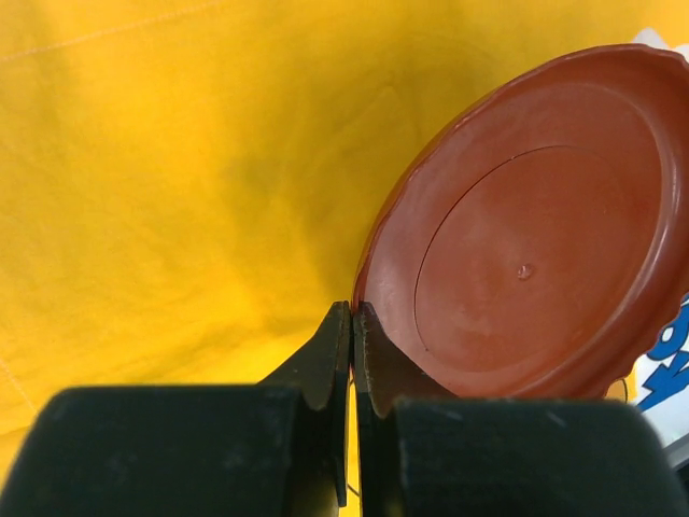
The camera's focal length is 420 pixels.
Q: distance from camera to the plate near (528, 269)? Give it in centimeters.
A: Roughly 18.0 cm
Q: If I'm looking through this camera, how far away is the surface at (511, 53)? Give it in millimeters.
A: Roughly 201 mm
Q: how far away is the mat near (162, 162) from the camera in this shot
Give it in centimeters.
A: Roughly 17.0 cm
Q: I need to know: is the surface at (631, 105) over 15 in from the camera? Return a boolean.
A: False
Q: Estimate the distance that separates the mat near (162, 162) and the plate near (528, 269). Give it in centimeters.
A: Roughly 15.9 cm
